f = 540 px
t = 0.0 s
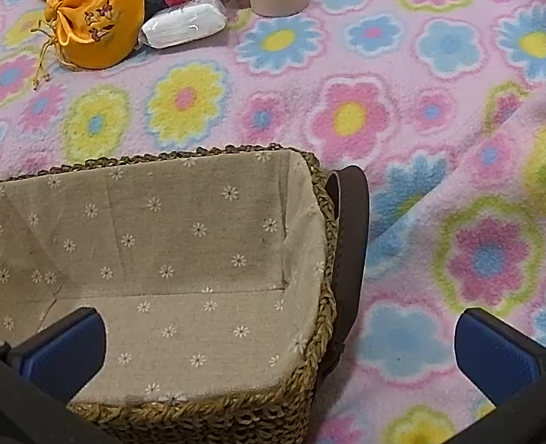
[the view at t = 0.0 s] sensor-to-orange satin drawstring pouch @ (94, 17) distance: 370 millimetres
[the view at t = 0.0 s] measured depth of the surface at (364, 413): 269 millimetres
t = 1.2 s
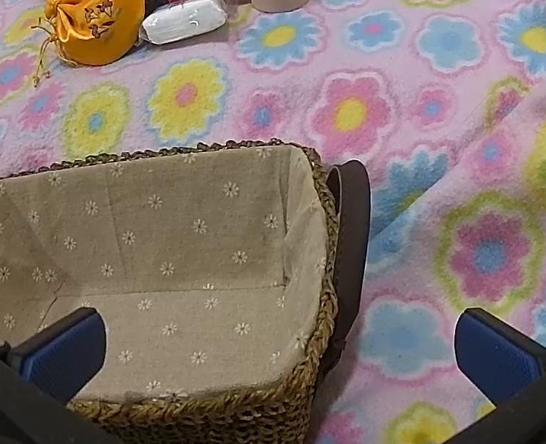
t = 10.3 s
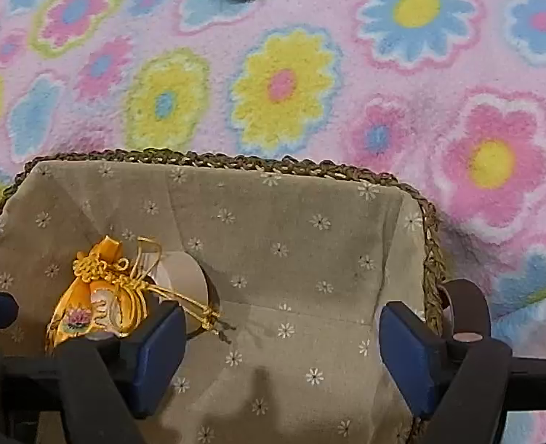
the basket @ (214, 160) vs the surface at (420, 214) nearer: the surface at (420, 214)
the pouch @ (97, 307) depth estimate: 256 millimetres
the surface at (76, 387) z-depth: 78 millimetres
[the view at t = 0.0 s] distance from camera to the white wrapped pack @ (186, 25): 378 millimetres
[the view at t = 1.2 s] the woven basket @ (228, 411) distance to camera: 187 millimetres
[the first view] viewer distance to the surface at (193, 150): 342 millimetres
